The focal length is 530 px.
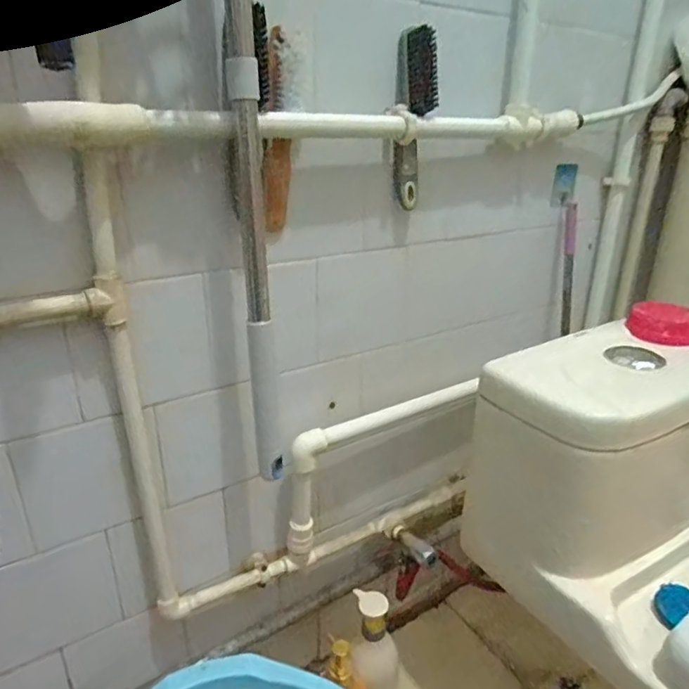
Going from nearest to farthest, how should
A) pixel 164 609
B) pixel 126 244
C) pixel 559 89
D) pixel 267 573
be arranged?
pixel 126 244, pixel 164 609, pixel 267 573, pixel 559 89

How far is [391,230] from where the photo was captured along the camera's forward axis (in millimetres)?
735

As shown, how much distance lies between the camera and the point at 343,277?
0.721 meters

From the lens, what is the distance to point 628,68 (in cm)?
88.2

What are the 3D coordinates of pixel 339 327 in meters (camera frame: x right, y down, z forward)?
(-0.008, -0.025, 0.750)

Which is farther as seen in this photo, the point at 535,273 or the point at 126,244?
the point at 535,273

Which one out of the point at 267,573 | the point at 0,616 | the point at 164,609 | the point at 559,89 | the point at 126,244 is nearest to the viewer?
the point at 126,244

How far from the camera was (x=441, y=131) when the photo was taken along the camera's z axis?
67.7 centimetres

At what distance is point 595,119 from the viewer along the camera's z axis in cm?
89.7

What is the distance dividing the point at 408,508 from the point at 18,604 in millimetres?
564

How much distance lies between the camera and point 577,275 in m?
0.967

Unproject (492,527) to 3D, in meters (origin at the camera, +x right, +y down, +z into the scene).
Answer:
(0.191, 0.237, 0.680)

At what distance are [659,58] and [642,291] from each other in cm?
43.3

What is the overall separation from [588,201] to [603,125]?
0.413 ft

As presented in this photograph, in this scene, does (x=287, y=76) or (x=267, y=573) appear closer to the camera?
(x=287, y=76)

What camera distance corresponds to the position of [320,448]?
708 mm

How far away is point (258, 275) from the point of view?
566mm

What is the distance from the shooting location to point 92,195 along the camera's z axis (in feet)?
1.627

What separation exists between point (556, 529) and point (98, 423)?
0.569 metres

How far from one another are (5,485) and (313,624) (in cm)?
50.4

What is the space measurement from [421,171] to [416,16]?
0.309 m

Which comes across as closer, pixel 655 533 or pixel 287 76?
pixel 287 76

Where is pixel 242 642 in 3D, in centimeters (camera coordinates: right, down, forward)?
(-15.1, 44.2, 78.0)
